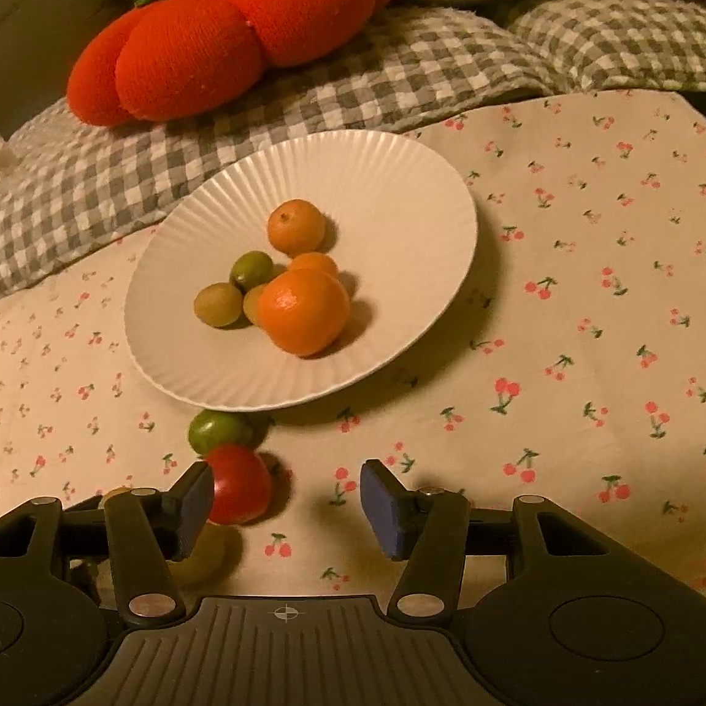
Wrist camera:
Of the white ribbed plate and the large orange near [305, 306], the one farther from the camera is the white ribbed plate.
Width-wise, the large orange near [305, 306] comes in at 4 cm.
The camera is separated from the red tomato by 20 cm.
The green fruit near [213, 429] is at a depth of 22 cm.
